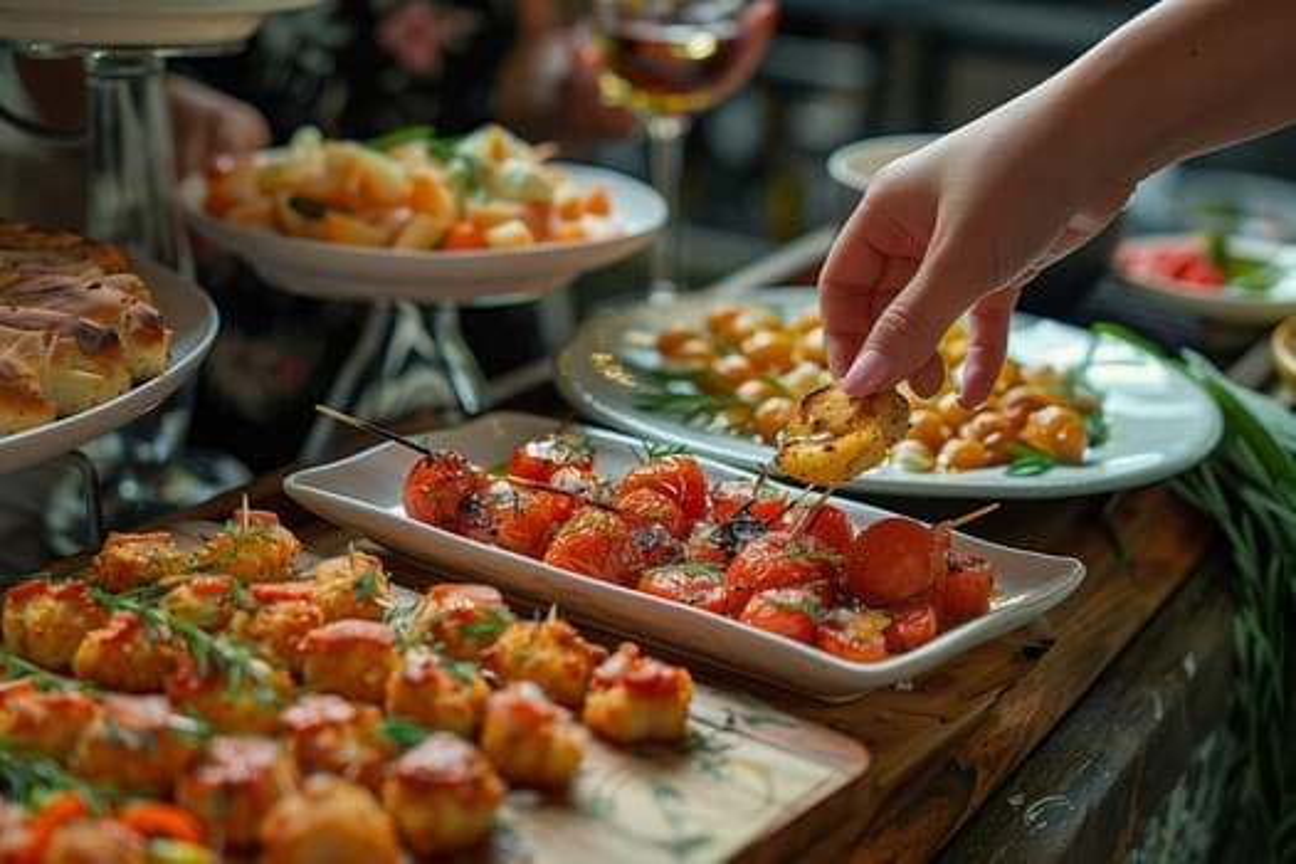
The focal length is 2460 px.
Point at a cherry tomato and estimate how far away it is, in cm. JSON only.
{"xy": [778, 571], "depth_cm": 88.5}
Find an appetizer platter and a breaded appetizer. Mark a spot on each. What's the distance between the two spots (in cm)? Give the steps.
Appetizer platter: at (655, 598), depth: about 87.0 cm
Breaded appetizer: at (546, 657), depth: about 82.7 cm
Offset across the image: about 4.0 cm
Depth offset = 87.0 - 82.7 = 4.3 cm
Straight-line distance = sqrt(offset across the image^2 + depth offset^2) = sqrt(4.0^2 + 4.3^2) = 5.9 cm
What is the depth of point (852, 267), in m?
0.991
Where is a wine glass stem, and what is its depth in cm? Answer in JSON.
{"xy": [672, 193], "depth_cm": 138.2}
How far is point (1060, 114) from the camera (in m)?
0.887
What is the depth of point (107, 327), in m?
0.923
